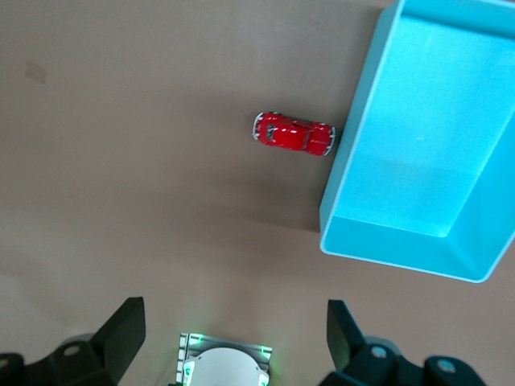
For my lab report, what is the width of the toy in cm? 4.3
From where this photo was taken, how far away is the box in cm? 46.3
How much length does the toy have in cm? 11.4
Determine the distance from the box at x=475, y=218 to the toy at x=294, y=133. (in cm) 30.4
